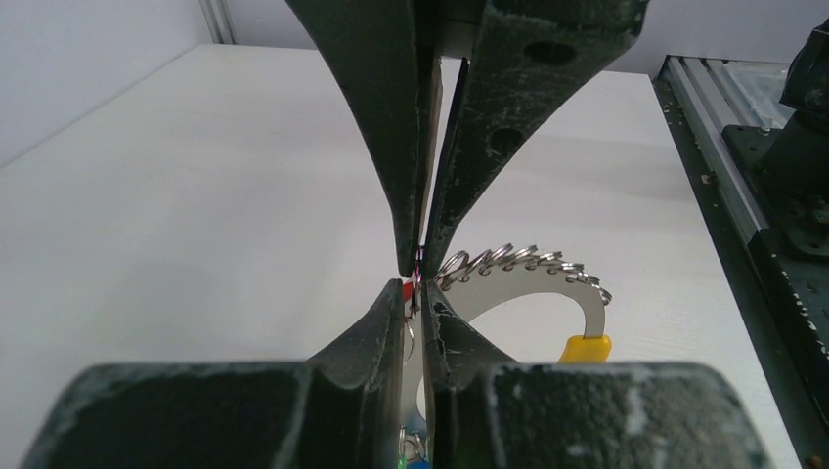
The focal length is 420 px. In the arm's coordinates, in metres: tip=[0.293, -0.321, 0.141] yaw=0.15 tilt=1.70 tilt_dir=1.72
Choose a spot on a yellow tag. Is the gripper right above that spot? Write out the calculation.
Yellow tag: pixel (586, 351)
Where the gripper would land: (411, 287)
Offset right in the picture ≈ 0.077 m
Offset up in the picture ≈ 0.007 m (as if seen from straight overhead; perspective puts the point's pixel below the landing spot)
Picture right, in the arm's axes = (cos(yaw), sin(yaw)) = (cos(0.15), sin(0.15)) = (0.989, 0.149)
Picture up, in the arm's axes = (-sin(yaw), cos(yaw)) = (-0.149, 0.989)
Move = offset right × picture right + offset up × picture up = 0.077 × (0.989, 0.149) + 0.007 × (-0.149, 0.989) = (0.075, 0.018) m
Target = tip + move = (0.293, -0.321) + (0.075, 0.018) = (0.368, -0.303) m
Distance to move = √(0.075² + 0.018²) = 0.077 m
Lined up (within 0.02 m)? 0.077 ≥ 0.02, so no
